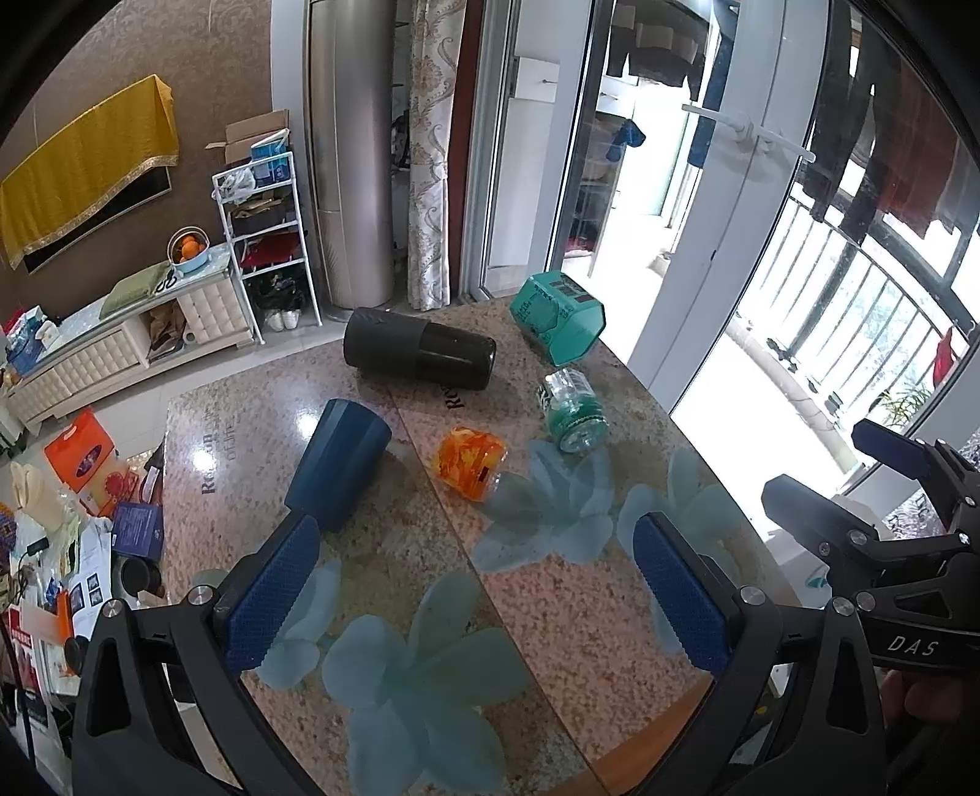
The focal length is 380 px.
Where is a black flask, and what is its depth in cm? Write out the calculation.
Position in the image: (419, 355)
Edge pixels: (344, 335), (494, 360)
Size in pixels = √((494 − 344)² + (360 − 335)²) = 152 px
Physical size ≈ 17.6 cm
Distance = focal length × physical size ÷ size in pixels = 380 × 17.6 ÷ 152 = 44.0 cm
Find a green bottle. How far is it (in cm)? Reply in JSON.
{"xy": [569, 407], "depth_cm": 38.5}
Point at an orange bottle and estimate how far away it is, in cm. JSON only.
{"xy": [471, 462], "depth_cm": 33.0}
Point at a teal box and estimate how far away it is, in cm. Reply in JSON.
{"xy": [557, 315], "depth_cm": 44.3}
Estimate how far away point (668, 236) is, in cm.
214.6
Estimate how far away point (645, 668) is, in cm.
26.9
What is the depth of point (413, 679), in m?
0.26
